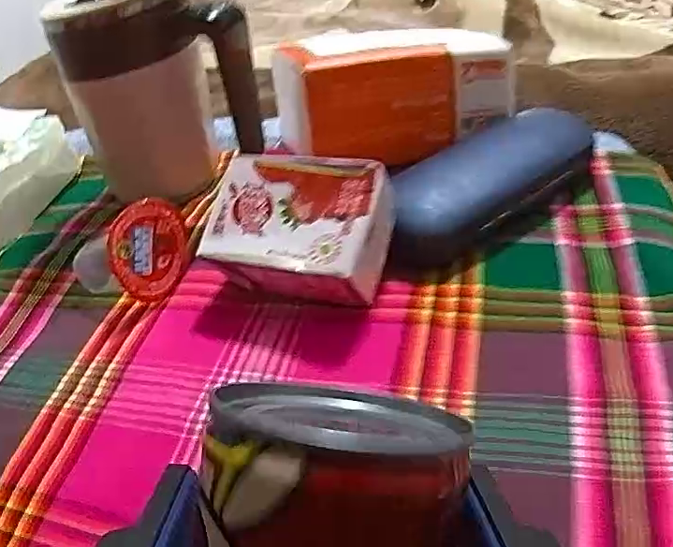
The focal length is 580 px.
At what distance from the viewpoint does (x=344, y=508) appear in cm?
8.2

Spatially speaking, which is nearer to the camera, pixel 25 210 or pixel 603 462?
pixel 603 462

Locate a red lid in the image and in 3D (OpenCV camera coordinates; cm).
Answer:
(147, 252), at (-8.6, -1.1, 25.3)

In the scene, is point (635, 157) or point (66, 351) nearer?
point (66, 351)

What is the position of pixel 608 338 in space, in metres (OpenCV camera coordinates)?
(0.109, 0.024, 0.211)

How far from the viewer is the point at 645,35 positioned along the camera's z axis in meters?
0.638

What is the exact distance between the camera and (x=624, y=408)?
18.3 cm

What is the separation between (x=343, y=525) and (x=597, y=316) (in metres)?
0.178

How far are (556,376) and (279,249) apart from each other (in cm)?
11.7

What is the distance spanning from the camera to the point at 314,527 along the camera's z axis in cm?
8.2

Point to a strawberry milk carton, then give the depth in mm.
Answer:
(301, 227), 229 mm

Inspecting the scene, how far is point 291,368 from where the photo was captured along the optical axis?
219 millimetres

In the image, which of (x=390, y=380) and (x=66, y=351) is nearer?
(x=390, y=380)

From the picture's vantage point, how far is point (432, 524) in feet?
0.291

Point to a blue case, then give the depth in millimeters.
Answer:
(484, 184), 267 millimeters

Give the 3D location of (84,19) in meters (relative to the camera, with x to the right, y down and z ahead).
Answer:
(-0.124, -0.132, 0.252)

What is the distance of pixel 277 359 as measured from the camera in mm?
223

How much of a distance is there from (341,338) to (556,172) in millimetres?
146

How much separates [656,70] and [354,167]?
45.5cm

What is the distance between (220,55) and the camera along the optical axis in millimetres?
275
